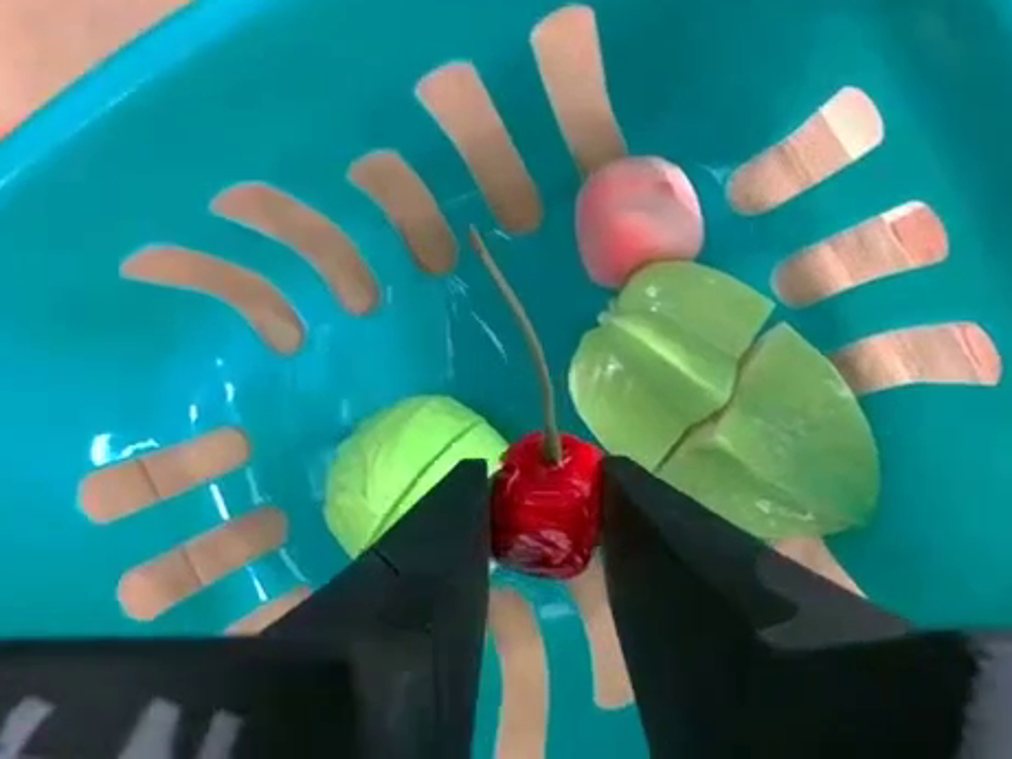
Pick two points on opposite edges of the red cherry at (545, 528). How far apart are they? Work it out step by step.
Physical span ~ 1.6 cm
Edges: (544, 575), (548, 457)
Apparent span = sqrt((548 - 544)**2 + (575 - 457)**2) = 118 px
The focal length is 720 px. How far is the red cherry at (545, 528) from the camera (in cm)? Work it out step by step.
Distance = focal length * physical span / apparent span = 720 * 1.6 / 118 = 9.8 cm
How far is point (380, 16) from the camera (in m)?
0.122
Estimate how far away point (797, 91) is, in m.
0.153
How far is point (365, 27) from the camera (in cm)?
12.3
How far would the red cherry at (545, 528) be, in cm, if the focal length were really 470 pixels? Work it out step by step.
Distance = focal length * physical span / apparent span = 470 * 1.6 / 118 = 6.4 cm
